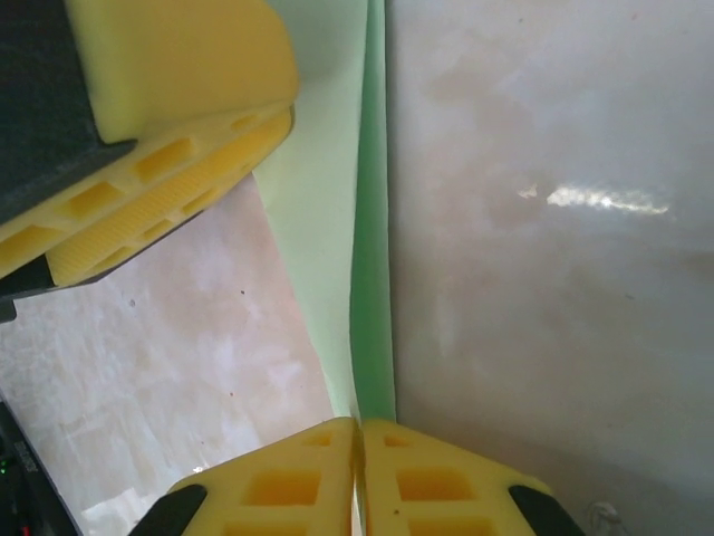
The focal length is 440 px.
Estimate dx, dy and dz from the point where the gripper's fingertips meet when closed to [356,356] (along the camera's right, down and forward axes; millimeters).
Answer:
(-1, -17, 2)

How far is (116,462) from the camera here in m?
0.214

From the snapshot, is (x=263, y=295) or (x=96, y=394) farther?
(x=96, y=394)

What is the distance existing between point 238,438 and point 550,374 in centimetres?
10.2

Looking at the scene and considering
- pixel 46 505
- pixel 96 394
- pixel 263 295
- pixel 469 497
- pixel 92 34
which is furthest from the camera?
pixel 46 505

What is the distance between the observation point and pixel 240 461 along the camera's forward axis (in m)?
0.070

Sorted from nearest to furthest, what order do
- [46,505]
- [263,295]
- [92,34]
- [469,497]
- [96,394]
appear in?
[92,34] → [469,497] → [263,295] → [96,394] → [46,505]

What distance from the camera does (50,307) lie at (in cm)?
25.9

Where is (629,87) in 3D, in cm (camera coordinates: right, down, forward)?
(3.9, -2.7, 6.2)

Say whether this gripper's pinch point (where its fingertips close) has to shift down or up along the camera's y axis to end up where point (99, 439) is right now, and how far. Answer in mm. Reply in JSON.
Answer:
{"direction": "down", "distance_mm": 52}

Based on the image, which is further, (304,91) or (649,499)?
(304,91)

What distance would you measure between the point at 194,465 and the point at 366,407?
0.099 meters

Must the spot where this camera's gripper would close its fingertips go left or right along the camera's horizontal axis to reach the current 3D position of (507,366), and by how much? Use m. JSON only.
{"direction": "right", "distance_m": 0.026}

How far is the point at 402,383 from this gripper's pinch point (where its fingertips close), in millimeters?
15

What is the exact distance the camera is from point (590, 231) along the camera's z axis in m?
0.067

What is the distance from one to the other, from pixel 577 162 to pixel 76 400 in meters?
0.277

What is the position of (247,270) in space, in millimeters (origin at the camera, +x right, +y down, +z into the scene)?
(-32, -1, 126)

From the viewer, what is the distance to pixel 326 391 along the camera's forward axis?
10.9 centimetres

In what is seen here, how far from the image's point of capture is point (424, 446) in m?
0.076

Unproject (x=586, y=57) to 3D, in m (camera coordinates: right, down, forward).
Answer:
(0.034, -0.032, 0.065)

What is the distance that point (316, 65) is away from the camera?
0.306ft

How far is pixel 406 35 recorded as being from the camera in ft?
0.278

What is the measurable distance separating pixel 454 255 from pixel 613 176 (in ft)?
0.095

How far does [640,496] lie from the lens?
66 millimetres

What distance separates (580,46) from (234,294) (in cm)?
10.4

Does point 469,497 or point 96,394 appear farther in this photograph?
point 96,394
